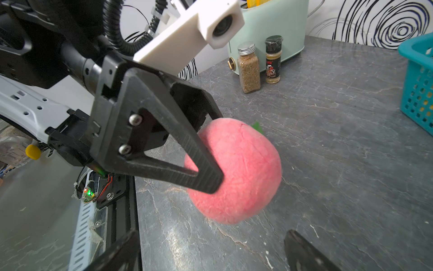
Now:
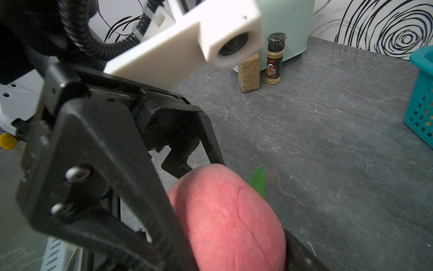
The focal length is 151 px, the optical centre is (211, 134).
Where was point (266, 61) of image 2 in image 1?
[265, 63]
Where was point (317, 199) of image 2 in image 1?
[318, 186]
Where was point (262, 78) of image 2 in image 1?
[262, 79]
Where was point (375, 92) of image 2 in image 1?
[372, 84]
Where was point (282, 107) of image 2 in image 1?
[282, 104]
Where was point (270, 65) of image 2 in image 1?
[269, 66]
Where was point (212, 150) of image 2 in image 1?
moved
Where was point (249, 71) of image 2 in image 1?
[249, 72]
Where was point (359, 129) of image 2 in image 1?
[357, 120]
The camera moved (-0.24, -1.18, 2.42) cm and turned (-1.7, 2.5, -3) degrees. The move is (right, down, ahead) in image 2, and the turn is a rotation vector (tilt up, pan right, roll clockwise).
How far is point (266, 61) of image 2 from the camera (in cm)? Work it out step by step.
Match in image 1: (265, 63)
Lens distortion: small, but non-square pixels can throw off triangulation
Estimated depth ≈ 40.5 cm
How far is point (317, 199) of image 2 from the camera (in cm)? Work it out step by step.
Match in image 1: (318, 186)
Lens distortion: small, but non-square pixels can throw off triangulation
Estimated depth ≈ 22.3 cm
